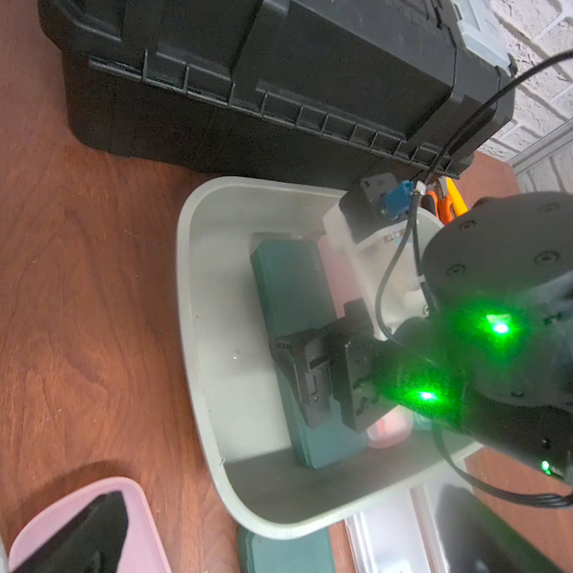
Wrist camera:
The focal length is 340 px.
Are the gripper fingertips closer than 0.3 metres to the grey-green storage box located at (188, 292)? Return a boolean.
True
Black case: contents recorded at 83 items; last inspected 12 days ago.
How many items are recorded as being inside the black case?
The black case is recorded as containing 83 items.
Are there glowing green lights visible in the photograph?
Yes, there are.
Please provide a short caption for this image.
A black robotic arm reaches into a pale plastic bin beside a large black case.
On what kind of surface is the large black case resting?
It is resting on a reddish-brown surface with a wood-grain appearance.
